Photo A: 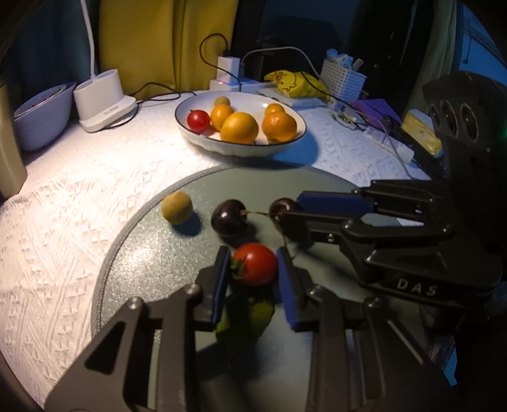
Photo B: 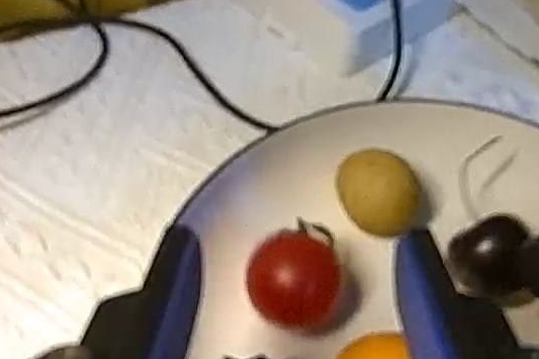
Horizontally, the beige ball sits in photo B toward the right.
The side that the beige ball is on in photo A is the left.
